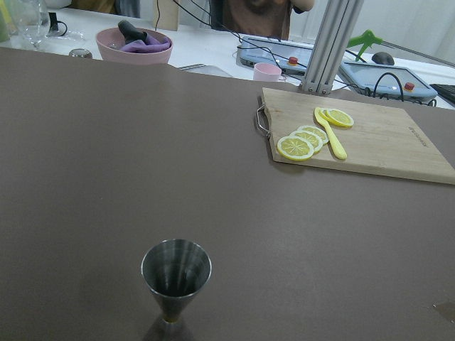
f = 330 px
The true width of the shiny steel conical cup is 5.1 centimeters.
